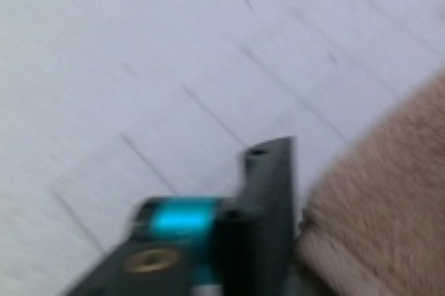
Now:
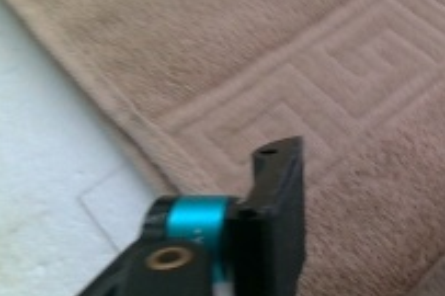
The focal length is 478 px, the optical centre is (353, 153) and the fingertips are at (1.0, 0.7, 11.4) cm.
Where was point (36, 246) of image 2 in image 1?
[3, 250]
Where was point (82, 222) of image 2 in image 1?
[58, 219]
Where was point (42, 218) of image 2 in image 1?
[9, 216]
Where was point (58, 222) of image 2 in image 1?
[28, 221]
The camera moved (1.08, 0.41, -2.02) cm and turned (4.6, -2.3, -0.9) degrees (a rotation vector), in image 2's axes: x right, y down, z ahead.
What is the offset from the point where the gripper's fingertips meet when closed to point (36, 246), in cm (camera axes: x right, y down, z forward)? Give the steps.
Same point in image 1: (3, 250)
Lens distortion: small
Without the rotation = (3, 250) rotated by (-4.6, 2.3, 0.9) degrees = (24, 282)
Disparity in y = 282 − 246 = 36 px
Pixels from centre = 282 − 153 = 129 px
Depth = (focal length × move down − pixels from centre × move ahead) / disparity = (478 × 0.41 − 129 × (-2.02)) / 36 = (195.98 − (-260.58)) / 36 = 456.56 / 36 = 12.7 cm
Right of the camera = (x − centre x) × depth / focal length = (36 − 353) × 12.7 / 478 = -8.4 cm
Down from the camera = (y − centre y) × depth / focal length = (246 − 153) × 12.7 / 478 = 2.5 cm
From the fingertips = (right, down, depth) − fingertips = (-8.4, 2.5, 12.7) − (1.0, 0.7, 11.4) = (-9.4, 1.8, 1.3) cm
Between the fingers? no
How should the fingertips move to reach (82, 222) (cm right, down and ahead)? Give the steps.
Same point in image 1: (58, 219)
Lens distortion: small
Without the rotation = (58, 219) rotated by (-4.6, 2.3, 0.9) degrees = (79, 252)
Disparity in y = 252 − 222 = 30 px
Pixels from centre = 252 − 153 = 99 px
Depth = (focal length × move down − pixels from centre × move ahead) / disparity = (478 × 0.41 − 99 × (-2.02)) / 30 = (195.98 − (-199.98)) / 30 = 395.96 / 30 = 13.2 cm
Right of the camera = (x − centre x) × depth / focal length = (82 − 353) × 13.2 / 478 = -7.5 cm
Down from the camera = (y − centre y) × depth / focal length = (222 − 153) × 13.2 / 478 = 1.9 cm
From the fingertips = (right, down, depth) − fingertips = (-7.5, 1.9, 13.2) − (1.0, 0.7, 11.4) = (-8.5, 1.2, 1.8) cm
Between the fingers? no
